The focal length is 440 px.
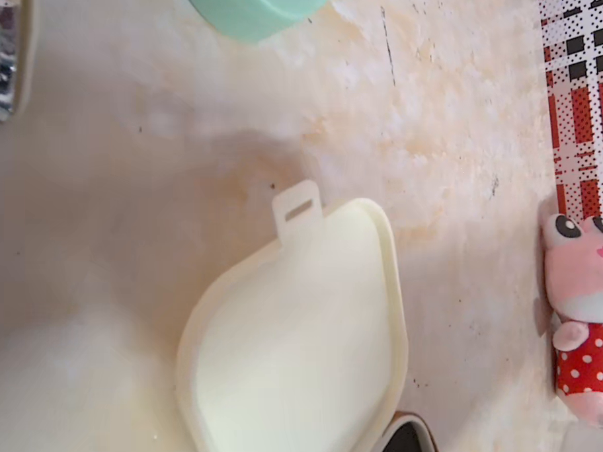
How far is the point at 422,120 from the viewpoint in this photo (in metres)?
0.283

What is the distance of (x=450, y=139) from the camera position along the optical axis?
0.310 meters

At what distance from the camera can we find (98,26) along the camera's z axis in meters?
0.152

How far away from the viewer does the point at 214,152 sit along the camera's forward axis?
17.4 cm

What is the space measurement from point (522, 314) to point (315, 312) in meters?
0.287

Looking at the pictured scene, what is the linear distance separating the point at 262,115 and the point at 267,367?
9.5 cm

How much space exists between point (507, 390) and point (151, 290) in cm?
31.6

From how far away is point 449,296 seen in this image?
0.290 meters

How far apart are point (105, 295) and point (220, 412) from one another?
0.054 meters

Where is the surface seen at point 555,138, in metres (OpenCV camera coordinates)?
(0.352, -0.115, 0.567)

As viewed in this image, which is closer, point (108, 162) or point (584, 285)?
point (108, 162)

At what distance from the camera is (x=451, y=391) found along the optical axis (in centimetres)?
28.0

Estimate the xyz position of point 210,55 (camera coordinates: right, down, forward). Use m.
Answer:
(-0.031, -0.059, 0.178)

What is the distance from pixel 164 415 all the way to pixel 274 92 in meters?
0.124

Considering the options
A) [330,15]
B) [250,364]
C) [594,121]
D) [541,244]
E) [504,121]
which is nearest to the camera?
[250,364]

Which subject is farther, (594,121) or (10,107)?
(594,121)

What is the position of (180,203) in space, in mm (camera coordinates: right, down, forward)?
(-39, -7, 163)

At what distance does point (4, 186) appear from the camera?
5.17 inches

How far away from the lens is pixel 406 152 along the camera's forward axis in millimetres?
267

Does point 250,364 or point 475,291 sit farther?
point 475,291

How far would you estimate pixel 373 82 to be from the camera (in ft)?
0.815

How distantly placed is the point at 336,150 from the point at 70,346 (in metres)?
0.135

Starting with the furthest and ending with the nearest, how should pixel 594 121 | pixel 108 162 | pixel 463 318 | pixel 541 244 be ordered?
pixel 594 121, pixel 541 244, pixel 463 318, pixel 108 162
